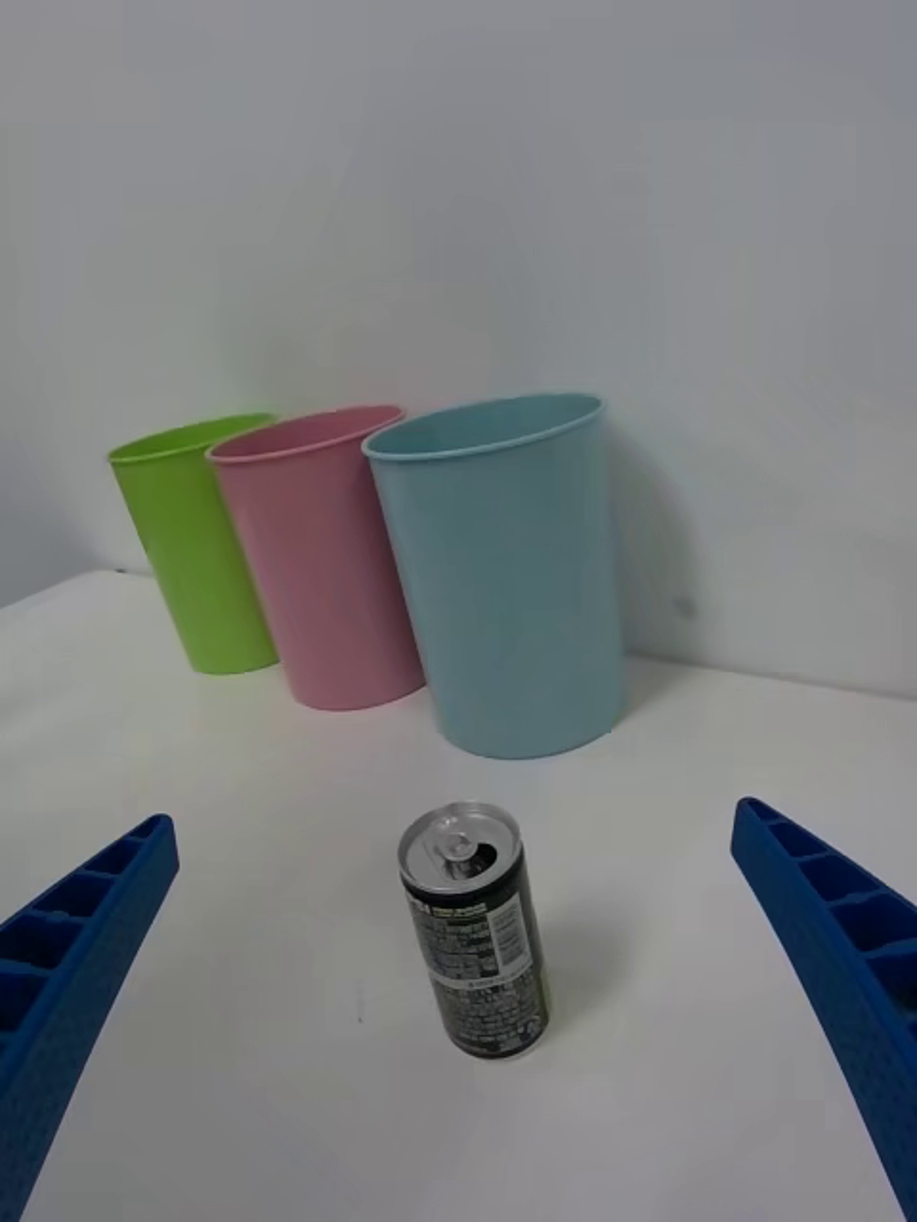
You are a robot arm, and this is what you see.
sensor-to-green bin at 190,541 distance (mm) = 677
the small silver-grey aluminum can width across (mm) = 49
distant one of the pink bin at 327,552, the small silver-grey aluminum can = pink bin
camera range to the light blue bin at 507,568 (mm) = 463
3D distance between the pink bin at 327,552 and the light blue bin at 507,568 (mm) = 166
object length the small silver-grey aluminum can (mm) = 113
